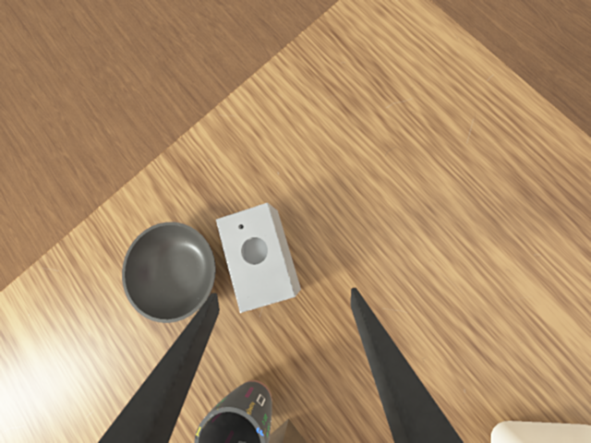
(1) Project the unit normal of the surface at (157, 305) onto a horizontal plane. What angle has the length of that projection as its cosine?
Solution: 36 deg
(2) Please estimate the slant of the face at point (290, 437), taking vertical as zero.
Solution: 0 deg
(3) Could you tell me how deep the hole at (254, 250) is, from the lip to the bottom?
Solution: 0.7 cm
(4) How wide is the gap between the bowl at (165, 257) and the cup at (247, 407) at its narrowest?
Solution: 7.2 cm
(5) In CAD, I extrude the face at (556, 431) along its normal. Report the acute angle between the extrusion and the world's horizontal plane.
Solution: 0 deg
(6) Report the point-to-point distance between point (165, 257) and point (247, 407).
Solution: 15.8 cm
